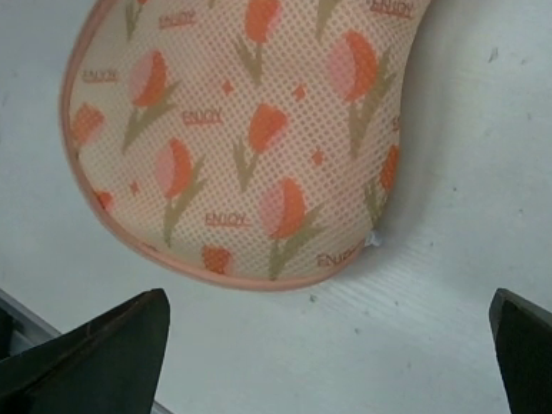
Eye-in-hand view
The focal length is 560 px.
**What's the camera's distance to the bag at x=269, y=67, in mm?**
Close to 255 mm.

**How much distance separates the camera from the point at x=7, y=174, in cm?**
47.9 cm from the camera.

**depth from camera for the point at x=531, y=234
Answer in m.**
The point at x=531, y=234 sits about 0.251 m away.

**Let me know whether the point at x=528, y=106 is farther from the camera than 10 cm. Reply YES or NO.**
YES

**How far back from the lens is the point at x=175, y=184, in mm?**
285 mm.

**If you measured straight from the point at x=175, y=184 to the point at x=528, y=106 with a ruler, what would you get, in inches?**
6.9 in

